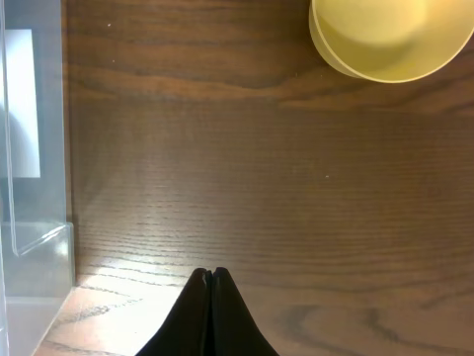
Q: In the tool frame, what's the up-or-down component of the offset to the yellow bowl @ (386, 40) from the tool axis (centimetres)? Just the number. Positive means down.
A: -6.5
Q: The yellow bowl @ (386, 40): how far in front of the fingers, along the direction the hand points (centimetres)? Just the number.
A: 21.8
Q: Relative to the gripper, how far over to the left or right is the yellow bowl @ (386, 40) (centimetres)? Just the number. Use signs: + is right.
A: 14.8
